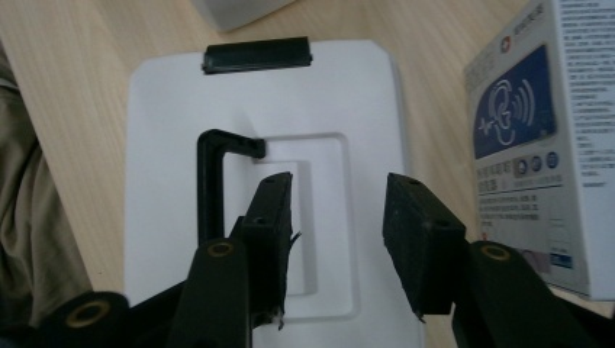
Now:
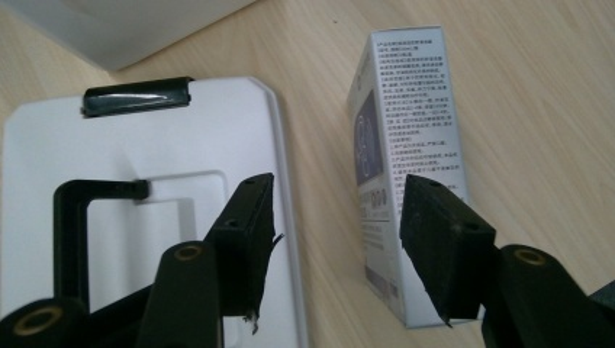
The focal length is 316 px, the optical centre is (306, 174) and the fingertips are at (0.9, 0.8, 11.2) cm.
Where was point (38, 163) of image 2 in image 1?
[161, 116]
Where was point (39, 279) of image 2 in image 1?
[173, 219]
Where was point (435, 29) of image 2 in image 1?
out of view
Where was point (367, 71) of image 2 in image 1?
[530, 30]
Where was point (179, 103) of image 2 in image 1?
[300, 63]
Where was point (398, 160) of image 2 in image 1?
[582, 119]
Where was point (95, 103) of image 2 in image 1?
[215, 60]
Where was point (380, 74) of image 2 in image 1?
[562, 26]
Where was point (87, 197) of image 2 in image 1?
[224, 148]
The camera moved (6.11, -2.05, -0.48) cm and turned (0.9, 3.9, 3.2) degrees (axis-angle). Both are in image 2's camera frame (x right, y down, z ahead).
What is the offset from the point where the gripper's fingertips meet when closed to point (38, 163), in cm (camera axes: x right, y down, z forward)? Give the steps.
Same point in image 1: (161, 116)
Lens distortion: small
With the camera's turn undone = (161, 116) rotated by (-0.9, -3.9, -3.2) degrees = (131, 128)
Disparity in x = 131 - 38 = 93 px
Pixels from centre = 131 - 306 = -175 px
Depth = (focal length · move right - pixels from centre · move ahead) / disparity = (316 · 6.11 - (-175) · (-0.48)) / 93 = (1930.76 - 84) / 93 = 1846.76 / 93 = 19.9 cm
Right of the camera ≈ -17.1 cm
Down from the camera ≈ -0.8 cm
From the fingertips = (right, down, depth) - fingertips = (-17.1, -0.8, 19.9) - (0.9, 0.8, 11.2) = (-18.0, -1.6, 8.7) cm
Between the fingers? no
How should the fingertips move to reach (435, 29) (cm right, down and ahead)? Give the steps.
Same point in image 1: out of view, so can't triangulate
Estimated depth ≈ 14.9 cm
Right of the camera = (x - centre x) · depth / focal length = (435 - 306) · 14.9 / 316 = 6.1 cm
Down from the camera = (y - centre y) · depth / focal length = (29 - 174) · 14.9 / 316 = -6.8 cm
From the fingertips = (right, down, depth) - fingertips = (6.1, -6.8, 14.9) - (0.9, 0.8, 11.2) = (5.2, -7.6, 3.7) cm
Between the fingers? no
